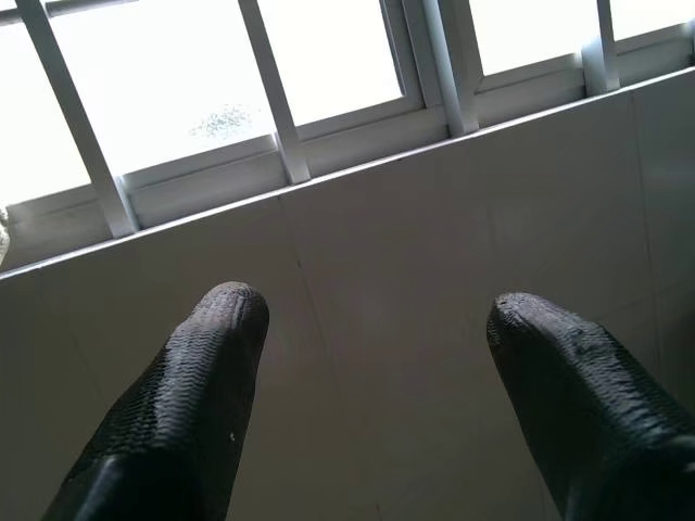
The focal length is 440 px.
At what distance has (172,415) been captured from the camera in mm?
61

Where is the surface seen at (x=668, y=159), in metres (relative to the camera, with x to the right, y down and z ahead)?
(0.341, -0.108, 0.469)

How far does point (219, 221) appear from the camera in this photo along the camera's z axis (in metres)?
0.356

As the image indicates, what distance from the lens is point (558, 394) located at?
7.2 cm

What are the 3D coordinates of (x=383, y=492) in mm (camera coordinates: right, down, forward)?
(33, 236, 445)

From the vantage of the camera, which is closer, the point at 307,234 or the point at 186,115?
the point at 307,234

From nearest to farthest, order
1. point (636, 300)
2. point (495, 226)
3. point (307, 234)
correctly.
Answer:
point (307, 234) → point (495, 226) → point (636, 300)

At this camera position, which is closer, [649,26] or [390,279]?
[390,279]

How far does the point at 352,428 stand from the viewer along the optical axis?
0.421m

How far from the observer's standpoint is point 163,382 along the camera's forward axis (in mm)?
65

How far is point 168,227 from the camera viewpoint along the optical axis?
1.138 feet

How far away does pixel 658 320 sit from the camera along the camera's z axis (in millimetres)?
508

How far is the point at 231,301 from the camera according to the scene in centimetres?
8.8

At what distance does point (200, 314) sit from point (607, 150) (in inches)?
18.86

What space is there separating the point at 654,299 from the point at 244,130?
489 mm

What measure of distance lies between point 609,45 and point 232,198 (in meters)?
0.449

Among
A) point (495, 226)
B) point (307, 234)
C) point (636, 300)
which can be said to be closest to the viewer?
point (307, 234)

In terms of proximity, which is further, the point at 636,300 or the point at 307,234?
the point at 636,300

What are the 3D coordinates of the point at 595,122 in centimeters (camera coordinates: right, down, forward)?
(24.4, -13.7, 43.6)

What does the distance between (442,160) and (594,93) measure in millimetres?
258

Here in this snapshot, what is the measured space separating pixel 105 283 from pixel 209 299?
0.299 metres

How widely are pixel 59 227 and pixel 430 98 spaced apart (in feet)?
1.271

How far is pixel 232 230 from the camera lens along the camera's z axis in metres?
0.359
